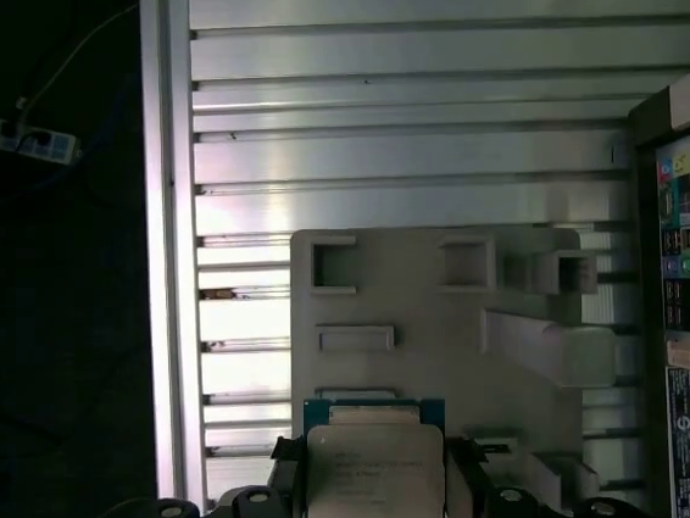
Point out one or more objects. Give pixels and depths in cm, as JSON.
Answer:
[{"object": "slatted table", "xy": [384, 122], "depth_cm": 36.9}, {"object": "grey fixture plate", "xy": [445, 330], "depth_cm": 35.5}]

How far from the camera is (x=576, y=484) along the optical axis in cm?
32.6

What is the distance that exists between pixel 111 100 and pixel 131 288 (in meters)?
0.464

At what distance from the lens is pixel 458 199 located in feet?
1.199

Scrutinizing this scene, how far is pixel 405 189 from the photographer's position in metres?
0.366

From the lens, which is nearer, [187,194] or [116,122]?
[187,194]

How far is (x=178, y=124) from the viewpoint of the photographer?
1.204 feet

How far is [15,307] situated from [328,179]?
113.6 centimetres

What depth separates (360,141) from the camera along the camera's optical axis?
36.7 cm

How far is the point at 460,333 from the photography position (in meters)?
0.355

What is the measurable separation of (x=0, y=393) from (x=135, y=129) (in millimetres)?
723

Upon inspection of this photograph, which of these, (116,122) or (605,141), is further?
(116,122)

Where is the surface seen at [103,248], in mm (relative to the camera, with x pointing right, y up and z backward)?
(-591, 27, -1174)

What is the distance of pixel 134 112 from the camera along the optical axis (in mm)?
1190

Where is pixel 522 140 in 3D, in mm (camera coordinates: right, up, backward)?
(135, 90, -368)

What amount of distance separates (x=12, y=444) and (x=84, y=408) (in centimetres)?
19.7

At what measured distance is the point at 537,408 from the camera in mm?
355

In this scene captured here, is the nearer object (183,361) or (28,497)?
(183,361)
